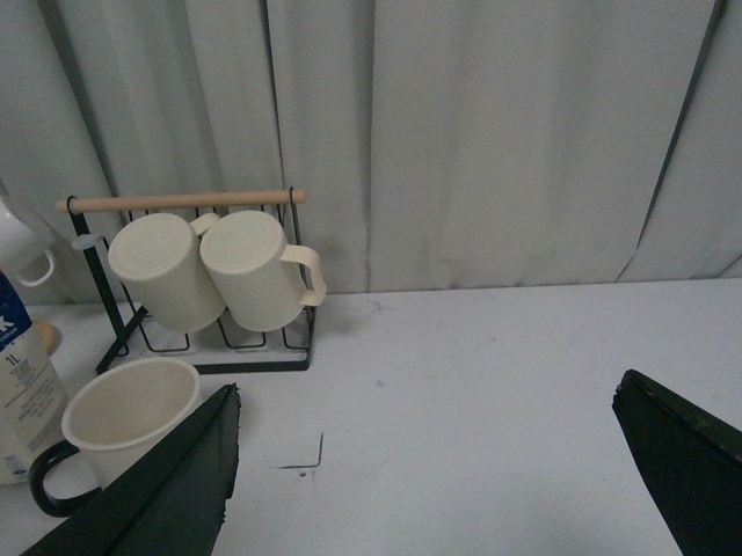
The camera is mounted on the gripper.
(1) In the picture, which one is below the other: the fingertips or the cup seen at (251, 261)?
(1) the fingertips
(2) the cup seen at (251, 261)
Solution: 1
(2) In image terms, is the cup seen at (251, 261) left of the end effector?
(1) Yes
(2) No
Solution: 1
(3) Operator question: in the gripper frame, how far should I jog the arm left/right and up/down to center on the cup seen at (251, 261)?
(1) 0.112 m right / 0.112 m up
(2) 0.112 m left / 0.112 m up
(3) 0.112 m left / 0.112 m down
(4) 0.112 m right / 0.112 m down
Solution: 3
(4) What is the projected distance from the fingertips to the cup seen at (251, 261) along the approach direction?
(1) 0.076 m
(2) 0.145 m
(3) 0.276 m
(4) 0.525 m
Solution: 3
